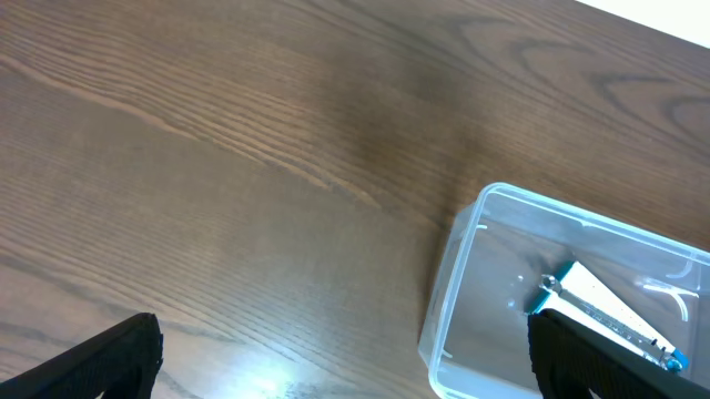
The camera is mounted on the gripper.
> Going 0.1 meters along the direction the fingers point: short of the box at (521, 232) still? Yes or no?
Yes
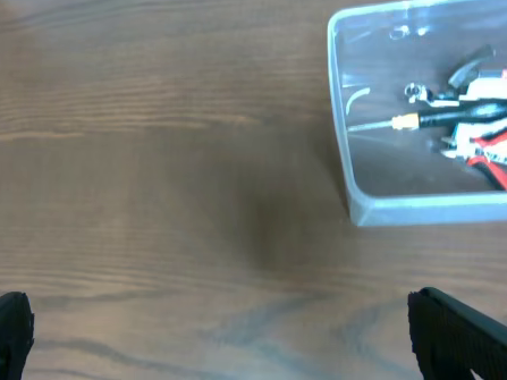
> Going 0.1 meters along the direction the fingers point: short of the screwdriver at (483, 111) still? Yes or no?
Yes
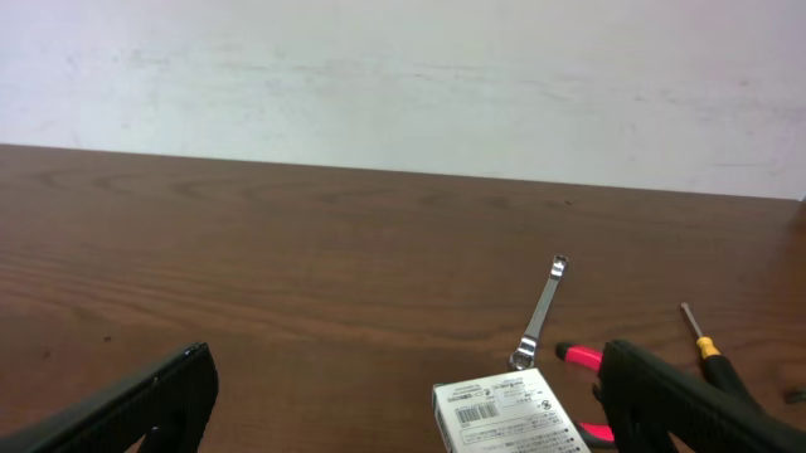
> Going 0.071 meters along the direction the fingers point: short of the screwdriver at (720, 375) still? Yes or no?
Yes
